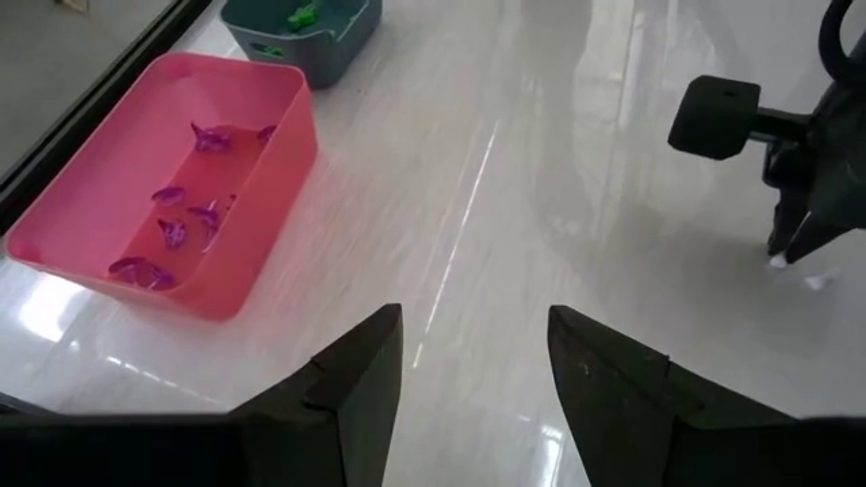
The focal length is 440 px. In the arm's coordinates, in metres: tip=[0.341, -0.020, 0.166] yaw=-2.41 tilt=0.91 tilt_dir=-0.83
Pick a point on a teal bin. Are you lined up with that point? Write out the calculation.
Teal bin: at (320, 46)
Going straight down, the gripper lands at: (461, 435)
Error right in the image ~ -0.108 m
Error up in the image ~ 0.288 m
Image right, in the arm's axes = (cos(yaw), sin(yaw)) = (cos(-2.41), sin(-2.41)) = (-0.744, -0.668)
Image up, in the arm's axes = (-sin(yaw), cos(yaw)) = (0.668, -0.744)
Move = error right * image right + error up * image up = -0.108 * (-0.744, -0.668) + 0.288 * (0.668, -0.744) = (0.273, -0.142) m
New position = tip + move = (0.341, -0.020) + (0.273, -0.142) = (0.614, -0.162) m
Length of the move = sqrt(0.273**2 + (-0.142)**2) = 0.308 m
Lined up (within 0.02 m)? 0.308 >= 0.02, so no
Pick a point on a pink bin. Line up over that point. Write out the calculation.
Pink bin: at (88, 225)
Going straight down, the gripper lands at: (461, 435)
Error right in the image ~ -0.249 m
Error up in the image ~ 0.127 m
Image right, in the arm's axes = (cos(yaw), sin(yaw)) = (cos(-2.41), sin(-2.41)) = (-0.744, -0.668)
Image up, in the arm's axes = (-sin(yaw), cos(yaw)) = (0.668, -0.744)
Move = error right * image right + error up * image up = -0.249 * (-0.744, -0.668) + 0.127 * (0.668, -0.744) = (0.270, 0.072) m
New position = tip + move = (0.341, -0.020) + (0.270, 0.072) = (0.611, 0.052) m
Length of the move = sqrt(0.270**2 + 0.072**2) = 0.279 m
Lined up to begin with (within 0.02 m)? 0.279 >= 0.02, so no
